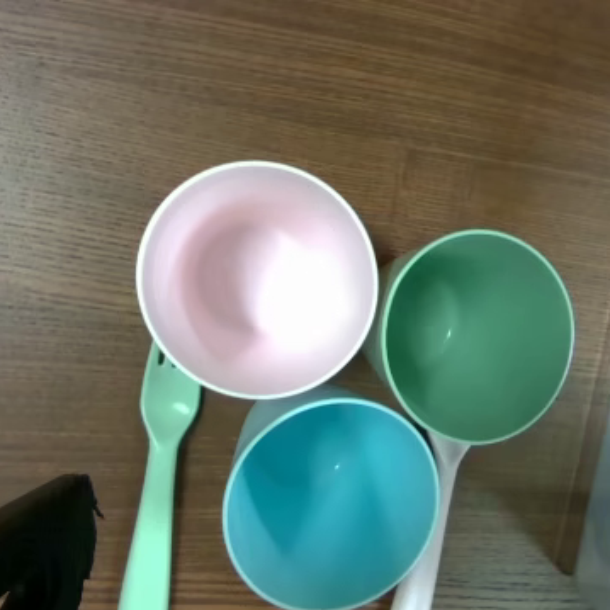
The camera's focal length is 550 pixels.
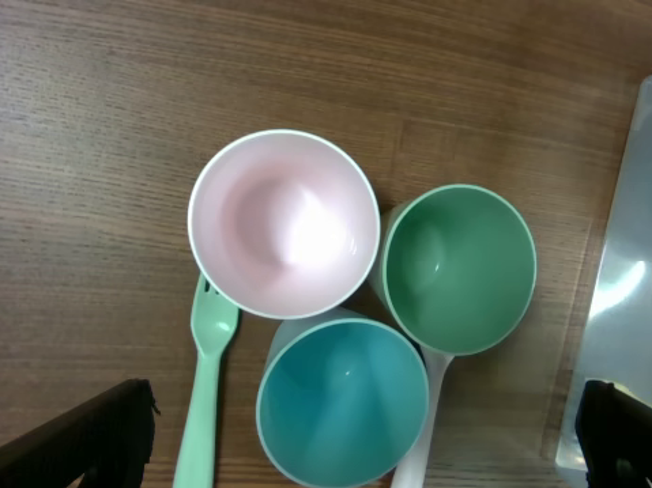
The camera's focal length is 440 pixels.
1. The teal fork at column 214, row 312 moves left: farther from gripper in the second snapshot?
Yes
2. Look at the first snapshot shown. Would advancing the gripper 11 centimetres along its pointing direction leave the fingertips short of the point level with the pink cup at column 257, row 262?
Yes
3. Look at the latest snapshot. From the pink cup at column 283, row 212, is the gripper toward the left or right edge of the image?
Right
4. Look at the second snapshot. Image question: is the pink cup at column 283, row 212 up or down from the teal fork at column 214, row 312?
Up
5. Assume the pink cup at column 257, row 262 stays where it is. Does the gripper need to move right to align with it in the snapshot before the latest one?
No
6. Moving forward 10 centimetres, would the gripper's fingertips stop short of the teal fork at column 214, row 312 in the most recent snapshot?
Yes
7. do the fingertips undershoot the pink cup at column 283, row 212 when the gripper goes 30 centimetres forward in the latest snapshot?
No
